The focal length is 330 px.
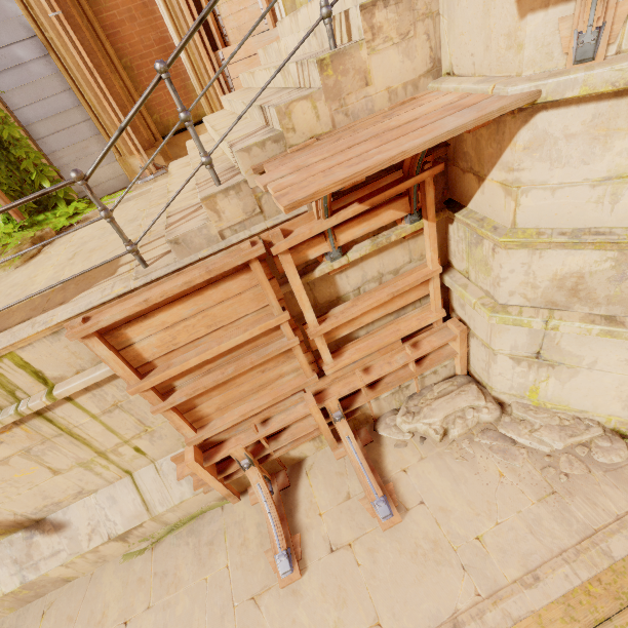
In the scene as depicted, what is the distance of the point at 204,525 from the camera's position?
4.88 metres

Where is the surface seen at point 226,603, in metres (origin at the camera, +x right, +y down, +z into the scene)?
(-1.09, 3.61, 4.09)

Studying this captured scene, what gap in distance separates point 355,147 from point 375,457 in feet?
13.7

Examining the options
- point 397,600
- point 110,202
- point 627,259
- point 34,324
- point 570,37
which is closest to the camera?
point 570,37

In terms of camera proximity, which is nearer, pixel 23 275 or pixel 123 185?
pixel 23 275

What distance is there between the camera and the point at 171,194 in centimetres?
445

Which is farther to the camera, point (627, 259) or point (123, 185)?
point (123, 185)

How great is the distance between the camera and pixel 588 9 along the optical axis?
1982 millimetres

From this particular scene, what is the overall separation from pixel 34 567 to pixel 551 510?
6.78m

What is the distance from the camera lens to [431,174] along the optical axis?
339 cm

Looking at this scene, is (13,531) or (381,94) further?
(13,531)

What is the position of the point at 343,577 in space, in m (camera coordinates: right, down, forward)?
(0.35, 3.16, 3.94)

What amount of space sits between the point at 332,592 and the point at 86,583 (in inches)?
146

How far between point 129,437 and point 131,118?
12.2ft

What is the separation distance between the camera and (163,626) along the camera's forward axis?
4115mm

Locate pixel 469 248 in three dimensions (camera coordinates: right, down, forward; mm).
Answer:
(1828, -765, 3853)

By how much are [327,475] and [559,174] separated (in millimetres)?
4552

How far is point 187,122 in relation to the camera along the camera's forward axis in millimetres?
2820

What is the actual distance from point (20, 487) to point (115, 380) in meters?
2.05

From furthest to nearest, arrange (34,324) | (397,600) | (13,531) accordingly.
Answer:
(13,531) → (397,600) → (34,324)

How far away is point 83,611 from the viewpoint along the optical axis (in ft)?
14.8

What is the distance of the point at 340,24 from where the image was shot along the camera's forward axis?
3.07m

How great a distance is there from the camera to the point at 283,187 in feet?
7.69
